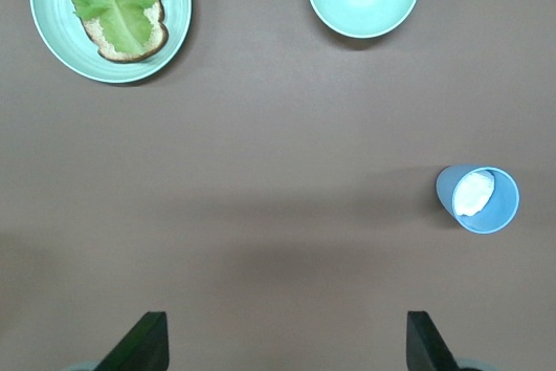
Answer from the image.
What's the remaining forward stroke to the grey-blue cup at (495, 215)?
13.3 inches
What is the lateral distance, with direction, from the gripper tips to the grey-blue cup at (495, 215)?
9.3 inches right
